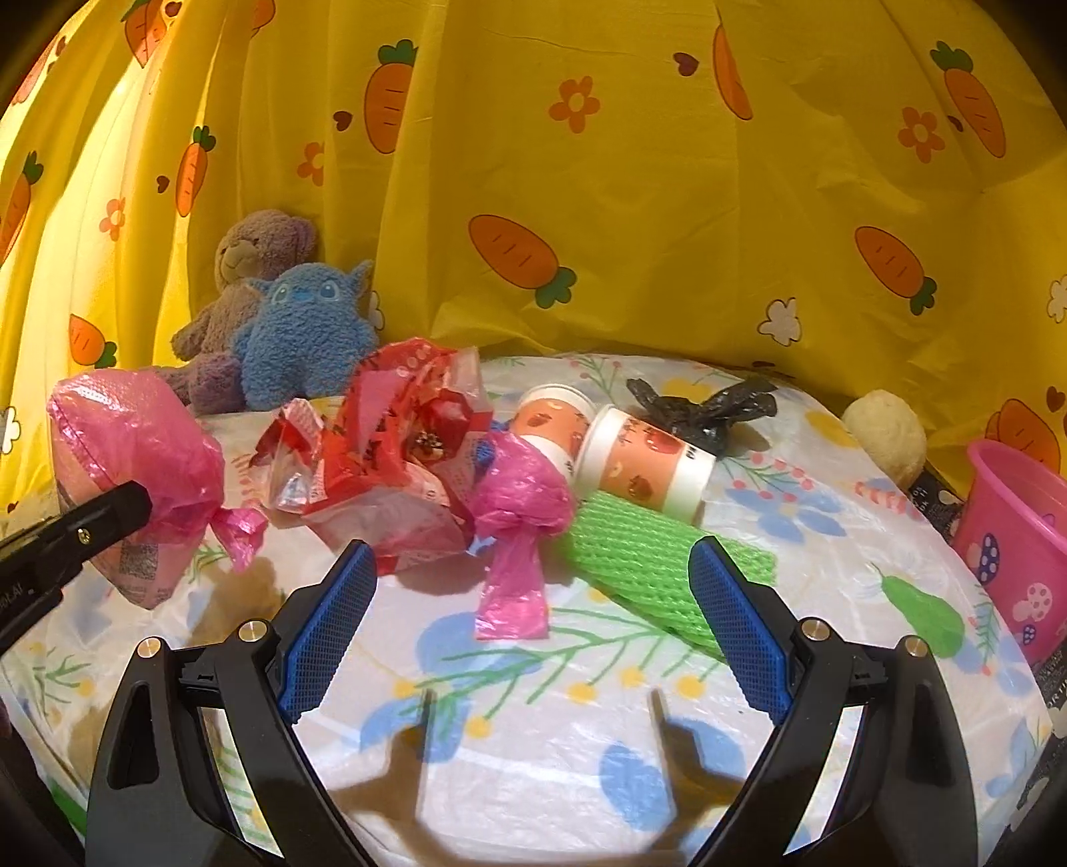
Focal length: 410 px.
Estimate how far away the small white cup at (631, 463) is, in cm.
26.1
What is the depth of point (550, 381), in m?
0.49
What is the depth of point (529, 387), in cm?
48.4
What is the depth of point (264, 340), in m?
0.43
